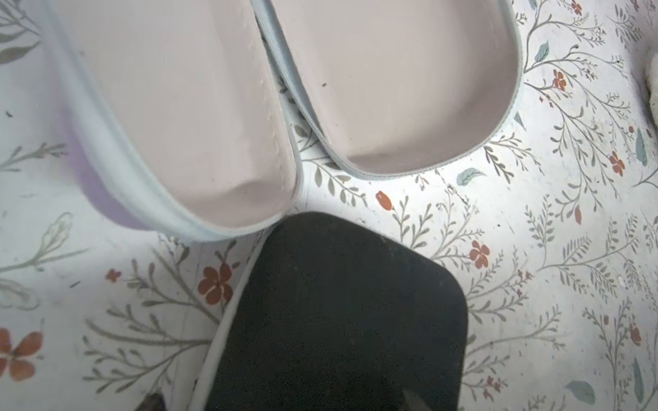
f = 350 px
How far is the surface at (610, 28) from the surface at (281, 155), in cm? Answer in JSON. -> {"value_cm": 32.1}
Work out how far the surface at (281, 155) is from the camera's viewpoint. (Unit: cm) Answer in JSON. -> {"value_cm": 11.8}
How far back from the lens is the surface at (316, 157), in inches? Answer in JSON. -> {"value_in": 5.2}
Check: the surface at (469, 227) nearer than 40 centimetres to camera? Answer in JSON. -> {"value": true}
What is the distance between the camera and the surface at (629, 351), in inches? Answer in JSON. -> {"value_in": 8.8}
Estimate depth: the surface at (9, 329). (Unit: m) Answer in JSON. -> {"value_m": 0.079}
